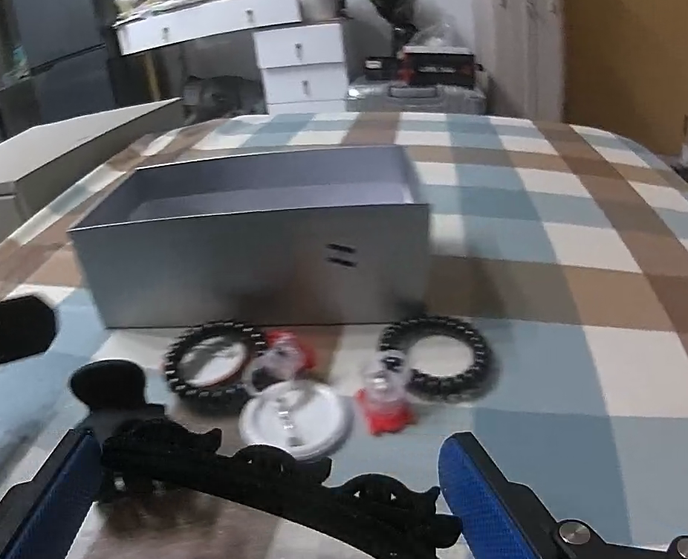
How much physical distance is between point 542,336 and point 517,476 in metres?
0.088

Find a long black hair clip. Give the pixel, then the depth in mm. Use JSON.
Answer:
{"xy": [282, 485], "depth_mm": 99}

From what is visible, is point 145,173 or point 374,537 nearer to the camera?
point 374,537

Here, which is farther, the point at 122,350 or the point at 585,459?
the point at 122,350

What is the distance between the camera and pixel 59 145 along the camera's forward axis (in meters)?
0.531

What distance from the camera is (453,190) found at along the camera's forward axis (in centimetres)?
38.6

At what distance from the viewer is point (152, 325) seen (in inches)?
9.36

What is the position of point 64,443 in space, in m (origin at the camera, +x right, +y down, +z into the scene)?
(-0.065, 0.039, 0.088)

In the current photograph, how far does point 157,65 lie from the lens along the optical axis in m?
1.933

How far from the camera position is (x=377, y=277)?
0.220 metres

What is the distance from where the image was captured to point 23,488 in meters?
0.069

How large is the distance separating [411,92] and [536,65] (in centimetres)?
51.7

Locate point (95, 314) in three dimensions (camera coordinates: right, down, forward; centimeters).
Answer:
(-15.3, 2.0, 25.3)

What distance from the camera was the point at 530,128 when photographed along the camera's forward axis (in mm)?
574

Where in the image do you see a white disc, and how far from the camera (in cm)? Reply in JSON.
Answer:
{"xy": [295, 415], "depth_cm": 18.1}

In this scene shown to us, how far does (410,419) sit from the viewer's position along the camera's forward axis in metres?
0.180

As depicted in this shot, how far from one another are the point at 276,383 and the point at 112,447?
0.097 m

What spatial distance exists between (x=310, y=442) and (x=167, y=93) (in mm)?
2312
